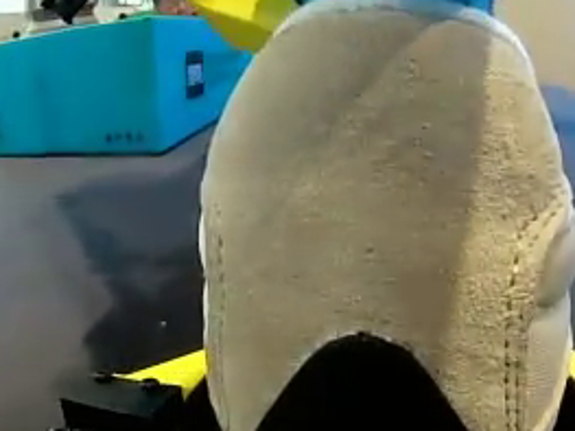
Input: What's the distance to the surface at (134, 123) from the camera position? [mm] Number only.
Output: 460
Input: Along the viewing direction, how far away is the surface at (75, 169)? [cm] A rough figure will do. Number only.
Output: 44
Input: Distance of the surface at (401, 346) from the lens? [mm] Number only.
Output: 66
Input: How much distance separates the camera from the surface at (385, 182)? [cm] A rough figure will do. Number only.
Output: 6
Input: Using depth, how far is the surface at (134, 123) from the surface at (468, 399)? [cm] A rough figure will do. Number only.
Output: 46
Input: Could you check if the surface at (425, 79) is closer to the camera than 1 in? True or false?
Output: False.
